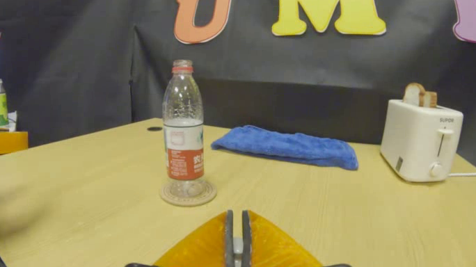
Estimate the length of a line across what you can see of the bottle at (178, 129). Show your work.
Physical size ≈ 5.3 cm
Opposite edges: (164, 130), (202, 129)
Size in the image = √((202 - 164)² + (130 - 129)²) = 38 px
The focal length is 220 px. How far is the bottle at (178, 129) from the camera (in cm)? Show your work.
Depth = focal length × physical size / size in the image = 220 × 5.3 / 38 = 30.7 cm
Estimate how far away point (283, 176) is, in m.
0.415
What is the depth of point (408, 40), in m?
0.445
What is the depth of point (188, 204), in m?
0.296
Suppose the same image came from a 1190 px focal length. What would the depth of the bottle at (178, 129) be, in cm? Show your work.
Depth = focal length × physical size / size in the image = 1190 × 5.3 / 38 = 166.0 cm
